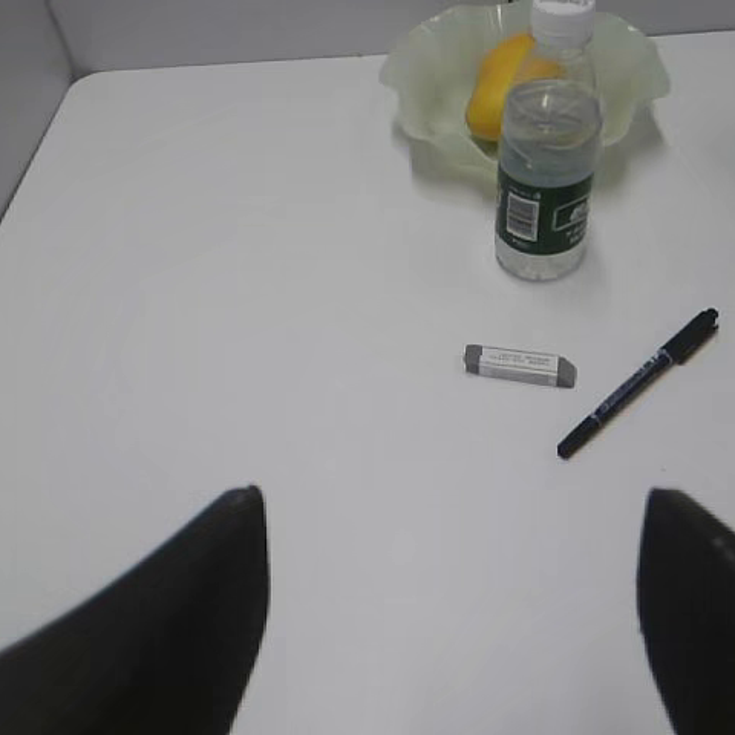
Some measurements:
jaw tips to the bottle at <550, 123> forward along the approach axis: 325 millimeters.
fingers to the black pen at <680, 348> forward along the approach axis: 311 millimeters.
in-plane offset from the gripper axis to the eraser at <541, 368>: Right by 57 millimeters / down by 95 millimeters.
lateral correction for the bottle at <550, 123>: Right.
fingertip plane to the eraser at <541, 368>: 300 millimeters.
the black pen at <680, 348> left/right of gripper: Right.
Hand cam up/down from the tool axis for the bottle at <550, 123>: Up.
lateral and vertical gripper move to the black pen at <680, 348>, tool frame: Right by 139 millimeters / down by 86 millimeters.
